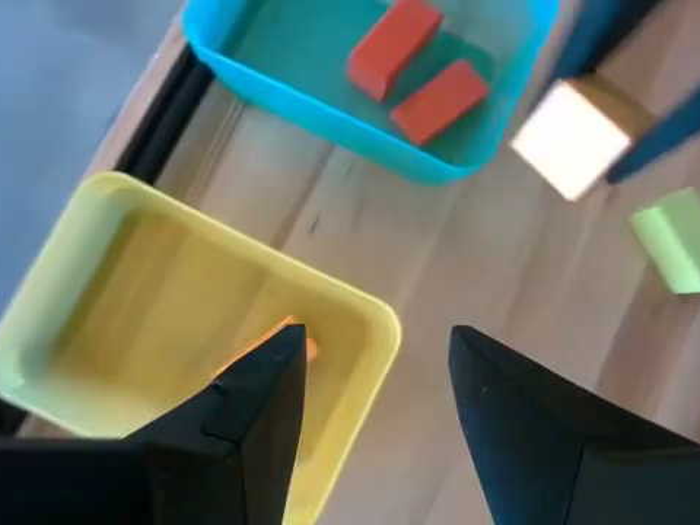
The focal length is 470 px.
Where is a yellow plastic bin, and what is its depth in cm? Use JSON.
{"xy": [153, 290], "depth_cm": 30.3}
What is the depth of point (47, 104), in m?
1.171
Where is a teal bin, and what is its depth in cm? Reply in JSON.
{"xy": [273, 44], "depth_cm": 32.2}
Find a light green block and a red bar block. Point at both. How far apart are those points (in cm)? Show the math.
Light green block: at (694, 253), depth ≈ 28.6 cm
Red bar block: at (406, 28), depth ≈ 29.3 cm
Offset across the image ≈ 22.5 cm
Depth offset = 29.3 - 28.6 = 0.7 cm
Distance = √(offset across the image² + depth offset²) = √(22.5² + 0.7²) = 22.5 cm
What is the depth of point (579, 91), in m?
0.148
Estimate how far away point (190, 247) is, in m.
0.307
